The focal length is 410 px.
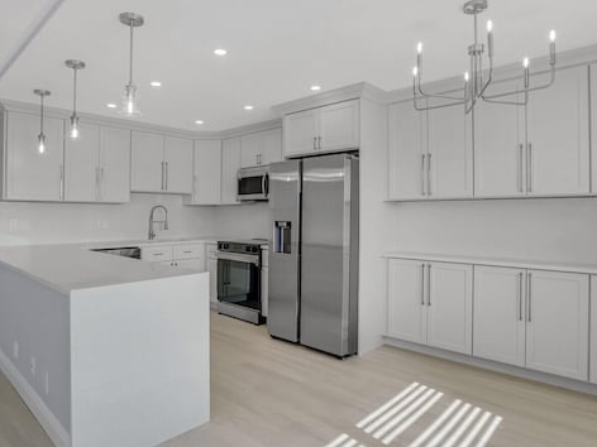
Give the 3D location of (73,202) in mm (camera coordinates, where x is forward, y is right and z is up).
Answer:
(4822, -2709, 252)

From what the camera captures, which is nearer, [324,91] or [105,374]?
[105,374]

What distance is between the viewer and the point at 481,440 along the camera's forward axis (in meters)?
2.39

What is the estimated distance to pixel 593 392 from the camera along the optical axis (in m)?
3.04

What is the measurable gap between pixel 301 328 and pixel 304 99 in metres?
2.24

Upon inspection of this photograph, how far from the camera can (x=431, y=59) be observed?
3.05 meters

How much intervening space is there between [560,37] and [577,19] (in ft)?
0.86

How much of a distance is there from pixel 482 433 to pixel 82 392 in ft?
7.29

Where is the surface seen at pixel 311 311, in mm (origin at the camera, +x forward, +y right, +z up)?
(3895, 120, -831)

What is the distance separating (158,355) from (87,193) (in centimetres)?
309

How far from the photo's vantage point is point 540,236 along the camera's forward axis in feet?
11.4

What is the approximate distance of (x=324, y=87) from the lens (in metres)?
3.66

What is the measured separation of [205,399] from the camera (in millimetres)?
2502

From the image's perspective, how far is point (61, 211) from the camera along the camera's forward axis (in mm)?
4817

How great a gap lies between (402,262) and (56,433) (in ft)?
9.77

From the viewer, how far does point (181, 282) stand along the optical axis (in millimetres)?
2375

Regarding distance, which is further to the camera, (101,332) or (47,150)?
(47,150)

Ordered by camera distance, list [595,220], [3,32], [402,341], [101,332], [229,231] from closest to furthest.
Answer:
[101,332] → [3,32] → [595,220] → [402,341] → [229,231]

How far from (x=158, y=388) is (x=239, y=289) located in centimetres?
272

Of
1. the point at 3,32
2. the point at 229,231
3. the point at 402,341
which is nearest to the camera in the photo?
the point at 3,32

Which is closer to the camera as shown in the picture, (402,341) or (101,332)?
(101,332)

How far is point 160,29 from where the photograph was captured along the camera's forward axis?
2443 millimetres

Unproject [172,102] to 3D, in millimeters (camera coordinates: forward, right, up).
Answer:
(4101, -1285, 1230)
